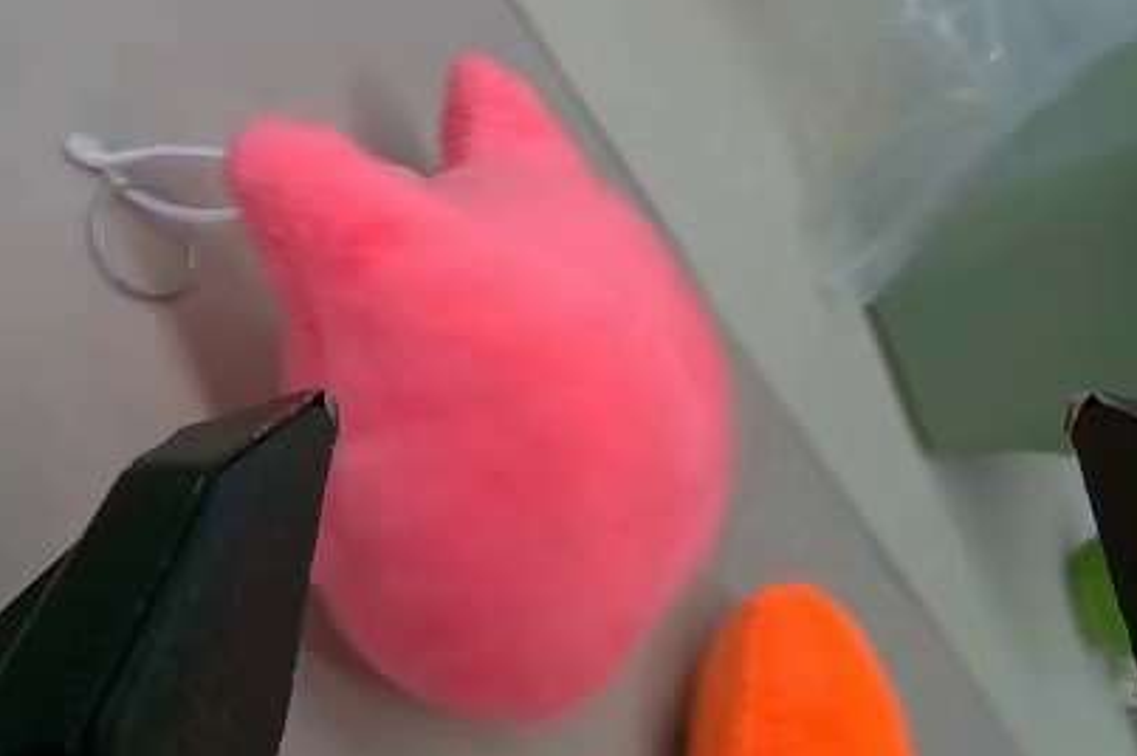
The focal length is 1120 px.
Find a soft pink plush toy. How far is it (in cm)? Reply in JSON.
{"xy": [509, 404], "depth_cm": 14.6}
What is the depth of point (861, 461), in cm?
38.5
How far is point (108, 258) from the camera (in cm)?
15.3
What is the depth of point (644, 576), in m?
0.168
